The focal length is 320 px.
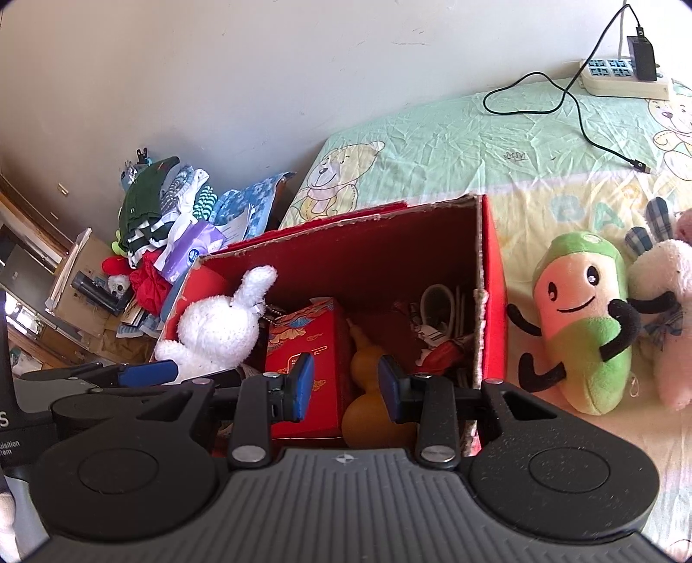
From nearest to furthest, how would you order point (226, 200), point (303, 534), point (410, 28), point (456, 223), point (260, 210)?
1. point (303, 534)
2. point (456, 223)
3. point (410, 28)
4. point (260, 210)
5. point (226, 200)

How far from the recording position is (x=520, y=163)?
351 millimetres

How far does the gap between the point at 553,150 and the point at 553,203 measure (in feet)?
0.335

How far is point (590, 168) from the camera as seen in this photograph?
286mm

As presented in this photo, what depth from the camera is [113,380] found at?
176 mm

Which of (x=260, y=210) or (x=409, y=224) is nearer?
(x=409, y=224)

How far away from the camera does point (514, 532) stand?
0.109 ft

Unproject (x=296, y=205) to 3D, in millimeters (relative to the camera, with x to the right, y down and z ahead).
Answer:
(-94, -134, 561)

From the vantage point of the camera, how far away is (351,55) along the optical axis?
0.503 meters

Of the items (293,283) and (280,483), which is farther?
(293,283)

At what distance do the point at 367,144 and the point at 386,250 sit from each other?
0.398 metres

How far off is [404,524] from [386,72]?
2.132ft

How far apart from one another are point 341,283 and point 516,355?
16.4cm

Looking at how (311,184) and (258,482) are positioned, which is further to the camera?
(311,184)

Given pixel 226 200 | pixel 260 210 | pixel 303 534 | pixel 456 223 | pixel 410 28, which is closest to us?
pixel 303 534

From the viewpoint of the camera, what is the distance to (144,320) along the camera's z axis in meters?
0.656

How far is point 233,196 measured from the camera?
0.795 metres

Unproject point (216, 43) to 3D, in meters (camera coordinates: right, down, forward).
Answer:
(-0.286, -0.511, 0.512)

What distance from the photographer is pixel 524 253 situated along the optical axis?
283mm

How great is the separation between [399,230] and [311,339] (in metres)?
0.137

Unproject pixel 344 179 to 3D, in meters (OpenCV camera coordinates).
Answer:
(-0.006, -0.169, 0.526)

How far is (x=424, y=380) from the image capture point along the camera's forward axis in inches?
3.68

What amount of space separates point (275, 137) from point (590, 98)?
68.7 centimetres
